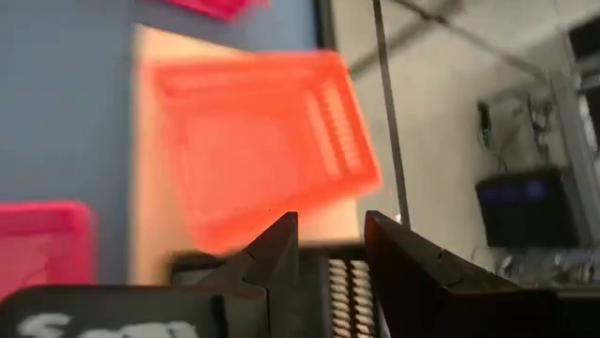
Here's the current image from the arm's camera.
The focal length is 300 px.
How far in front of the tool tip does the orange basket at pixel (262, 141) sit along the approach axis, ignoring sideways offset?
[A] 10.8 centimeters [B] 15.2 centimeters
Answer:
[B]
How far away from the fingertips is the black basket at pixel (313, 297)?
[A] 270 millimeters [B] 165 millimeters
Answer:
[B]
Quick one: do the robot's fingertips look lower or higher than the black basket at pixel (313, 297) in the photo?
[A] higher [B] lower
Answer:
[A]
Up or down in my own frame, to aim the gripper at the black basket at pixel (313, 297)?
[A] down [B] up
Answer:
[A]
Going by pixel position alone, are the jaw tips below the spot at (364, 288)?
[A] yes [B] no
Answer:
[B]
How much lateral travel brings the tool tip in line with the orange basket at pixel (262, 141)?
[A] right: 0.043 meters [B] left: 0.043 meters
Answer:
[B]
